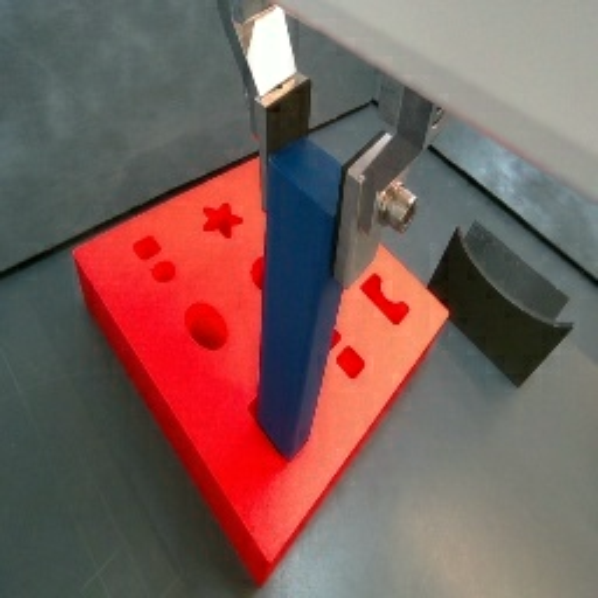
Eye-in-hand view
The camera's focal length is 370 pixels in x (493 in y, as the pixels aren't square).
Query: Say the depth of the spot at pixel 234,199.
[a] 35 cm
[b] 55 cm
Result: [a]
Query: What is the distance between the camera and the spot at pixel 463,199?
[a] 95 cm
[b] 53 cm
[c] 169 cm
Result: [b]
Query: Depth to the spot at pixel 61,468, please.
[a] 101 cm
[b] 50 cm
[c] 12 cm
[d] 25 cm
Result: [d]
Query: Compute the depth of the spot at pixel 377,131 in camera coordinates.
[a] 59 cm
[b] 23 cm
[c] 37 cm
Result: [a]
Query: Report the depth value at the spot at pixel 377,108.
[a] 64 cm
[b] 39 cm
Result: [a]
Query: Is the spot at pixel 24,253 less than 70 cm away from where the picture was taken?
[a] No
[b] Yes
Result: [b]
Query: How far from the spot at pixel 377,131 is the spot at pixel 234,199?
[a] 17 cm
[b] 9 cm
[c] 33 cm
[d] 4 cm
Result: [c]
